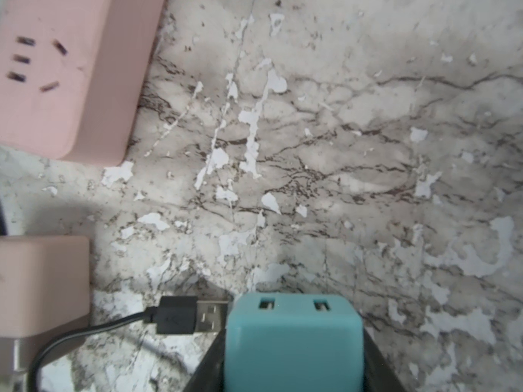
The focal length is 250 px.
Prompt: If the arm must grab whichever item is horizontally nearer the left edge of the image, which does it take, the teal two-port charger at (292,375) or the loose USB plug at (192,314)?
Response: the loose USB plug

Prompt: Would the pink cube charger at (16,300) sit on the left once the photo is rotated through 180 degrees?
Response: no

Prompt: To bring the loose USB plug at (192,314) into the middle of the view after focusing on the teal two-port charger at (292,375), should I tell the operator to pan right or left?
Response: left

